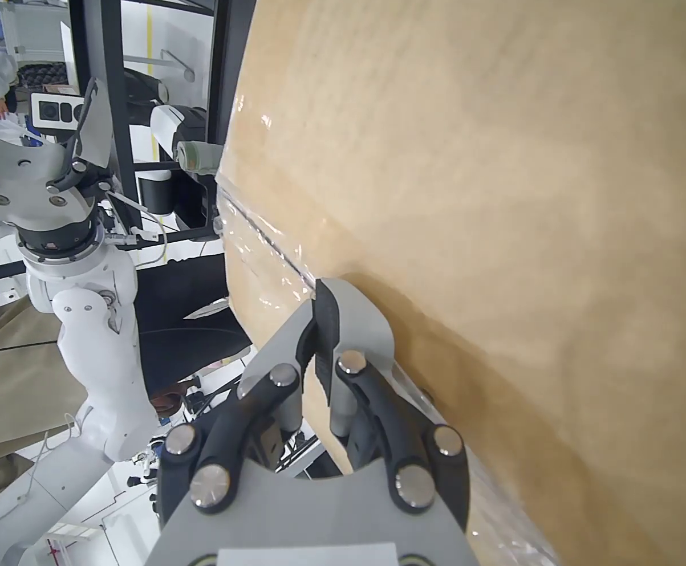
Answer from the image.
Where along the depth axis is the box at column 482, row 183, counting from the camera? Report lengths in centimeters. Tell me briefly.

From the viewpoint of this photo, the box at column 482, row 183 is 7.8 centimeters away.

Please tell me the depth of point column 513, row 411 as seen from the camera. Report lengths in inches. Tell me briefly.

In this image, the depth of point column 513, row 411 is roughly 3.5 inches.

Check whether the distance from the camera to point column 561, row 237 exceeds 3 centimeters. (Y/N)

Y

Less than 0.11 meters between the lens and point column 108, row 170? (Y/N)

N

